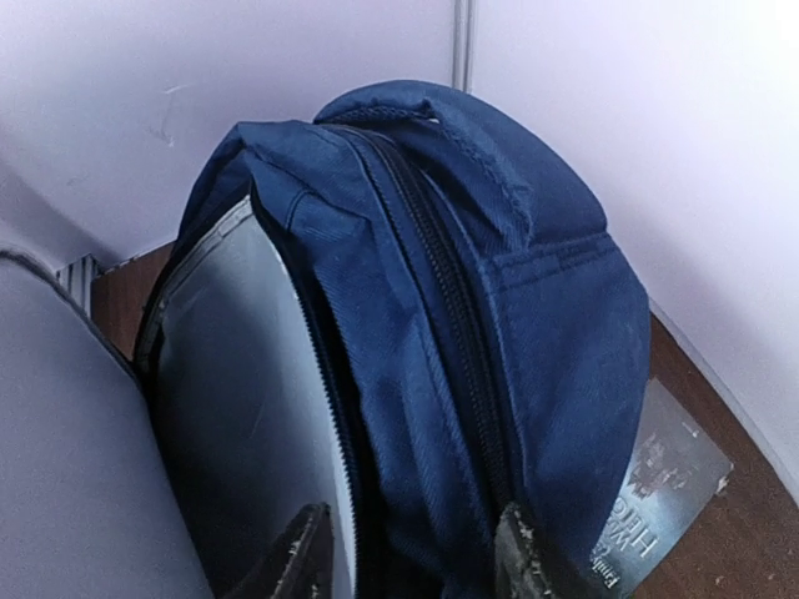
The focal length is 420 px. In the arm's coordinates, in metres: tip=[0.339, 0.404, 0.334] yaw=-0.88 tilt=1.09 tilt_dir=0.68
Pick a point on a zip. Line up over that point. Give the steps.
Zip: at (462, 311)
Going straight down, the gripper lands at: (412, 567)
Offset right in the picture ≈ 0.013 m
Offset up in the picture ≈ 0.049 m
Picture right, in the arm's axes = (cos(yaw), sin(yaw)) = (cos(-0.88), sin(-0.88)) = (0.637, -0.771)
Picture up, in the arm's axes = (-sin(yaw), cos(yaw)) = (0.771, 0.637)
Move = offset right · picture right + offset up · picture up = 0.013 · (0.637, -0.771) + 0.049 · (0.771, 0.637) = (0.046, 0.021) m
Goal = tip + move = (0.339, 0.404) + (0.046, 0.021) = (0.385, 0.425) m
Distance to move = √(0.046² + 0.021²) = 0.051 m
Lined up already (within 0.02 m)? 0.051 ≥ 0.02, so no
